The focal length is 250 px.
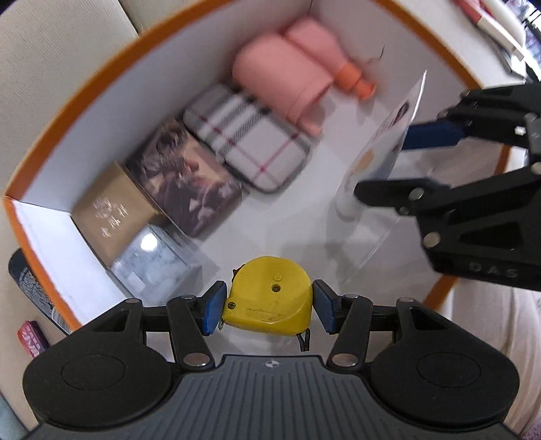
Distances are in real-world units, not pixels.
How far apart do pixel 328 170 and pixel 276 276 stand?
4.17 inches

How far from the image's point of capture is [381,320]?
8.7 centimetres

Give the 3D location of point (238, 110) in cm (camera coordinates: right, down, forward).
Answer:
(-2.8, -8.7, 17.7)

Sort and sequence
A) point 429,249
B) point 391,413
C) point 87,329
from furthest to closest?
point 429,249 → point 87,329 → point 391,413

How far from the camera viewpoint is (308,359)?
0.060 m

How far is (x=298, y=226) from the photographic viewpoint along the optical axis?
0.189m

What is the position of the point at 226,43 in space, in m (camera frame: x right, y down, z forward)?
(-0.035, -0.133, 0.147)

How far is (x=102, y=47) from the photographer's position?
0.183m

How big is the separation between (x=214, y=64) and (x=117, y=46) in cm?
17.4

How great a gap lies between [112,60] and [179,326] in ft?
0.433

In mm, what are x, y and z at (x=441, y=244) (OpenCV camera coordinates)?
(62, 7, 78)

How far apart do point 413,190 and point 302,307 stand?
0.077 meters

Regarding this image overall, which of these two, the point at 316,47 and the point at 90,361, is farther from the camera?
the point at 316,47

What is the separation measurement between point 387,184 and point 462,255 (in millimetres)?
53

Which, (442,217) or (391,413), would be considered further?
(442,217)

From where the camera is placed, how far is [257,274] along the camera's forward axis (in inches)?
5.06

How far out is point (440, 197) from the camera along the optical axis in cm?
8.3

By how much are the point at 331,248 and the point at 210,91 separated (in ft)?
0.520

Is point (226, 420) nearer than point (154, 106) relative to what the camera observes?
Yes

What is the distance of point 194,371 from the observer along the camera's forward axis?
5.5 cm

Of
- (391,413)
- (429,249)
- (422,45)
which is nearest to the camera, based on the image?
(391,413)

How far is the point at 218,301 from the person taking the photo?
11.2cm

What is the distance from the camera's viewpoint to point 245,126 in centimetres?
17.5
